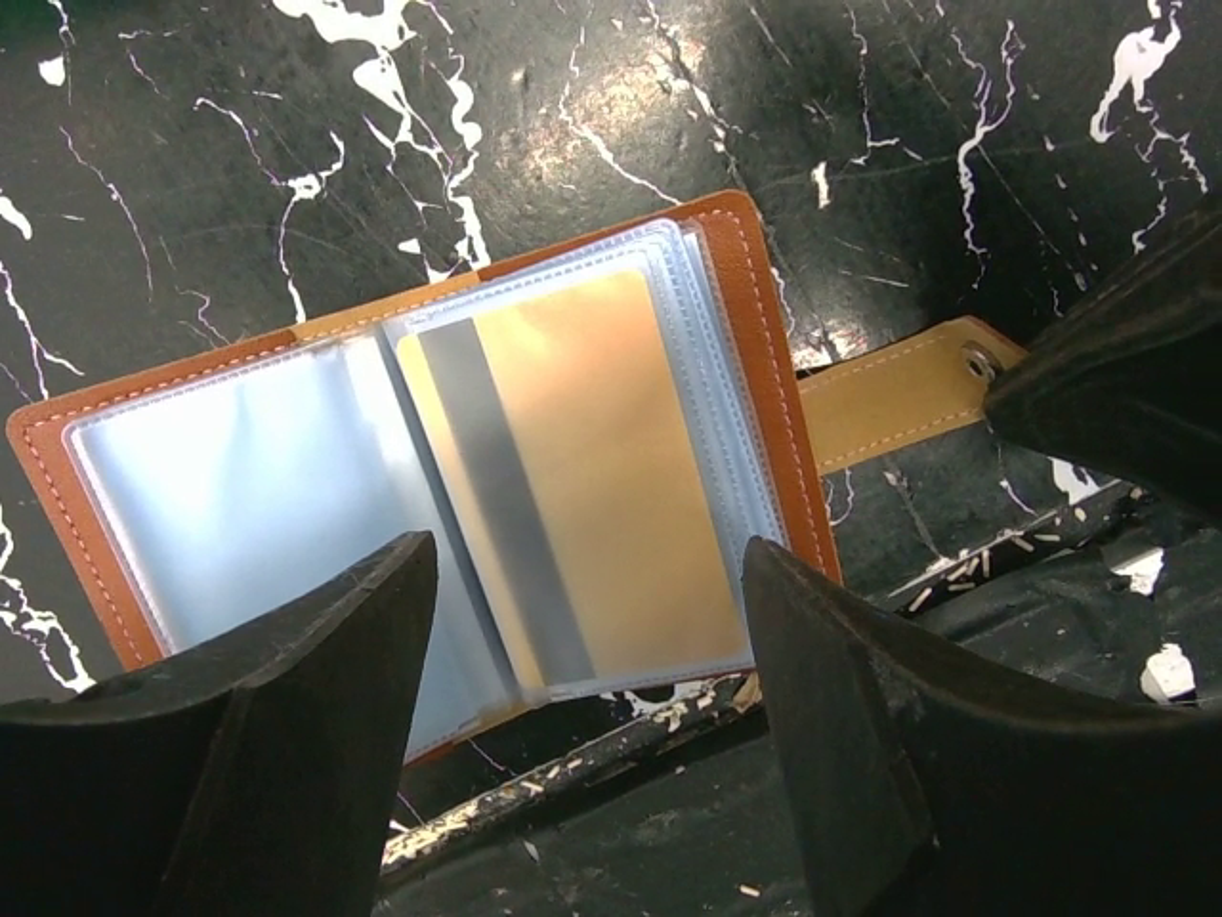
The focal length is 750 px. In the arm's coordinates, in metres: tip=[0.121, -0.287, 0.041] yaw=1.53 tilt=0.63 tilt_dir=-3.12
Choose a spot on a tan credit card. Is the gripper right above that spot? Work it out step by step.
Tan credit card: at (545, 396)
Where the gripper would land: (590, 538)
Error right in the picture ≈ -0.009 m
Error up in the picture ≈ 0.031 m
Picture right, in the arm's axes = (cos(yaw), sin(yaw)) = (cos(1.53), sin(1.53)) = (0.041, 0.999)
Picture up, in the arm's axes = (-sin(yaw), cos(yaw)) = (-0.999, 0.041)
Move = error right · picture right + error up · picture up = -0.009 · (0.041, 0.999) + 0.031 · (-0.999, 0.041) = (-0.031, -0.008) m
Target = tip + move = (0.121, -0.287) + (-0.031, -0.008) = (0.090, -0.295) m
Distance to move = √((-0.031)² + (-0.008)²) = 0.032 m
Lined up (within 0.02 m)? 0.032 ≥ 0.02, so no
